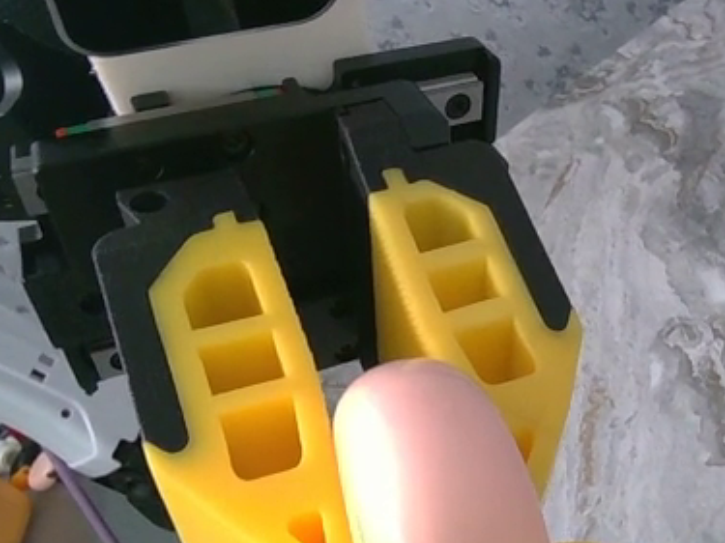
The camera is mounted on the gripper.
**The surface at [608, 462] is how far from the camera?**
409 millimeters

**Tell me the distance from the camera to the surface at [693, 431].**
385 millimeters

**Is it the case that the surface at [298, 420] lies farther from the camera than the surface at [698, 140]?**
No

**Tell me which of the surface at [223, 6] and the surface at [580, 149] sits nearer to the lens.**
The surface at [223, 6]

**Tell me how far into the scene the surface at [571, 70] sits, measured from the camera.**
714 millimeters

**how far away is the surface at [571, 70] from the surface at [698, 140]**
228 millimeters

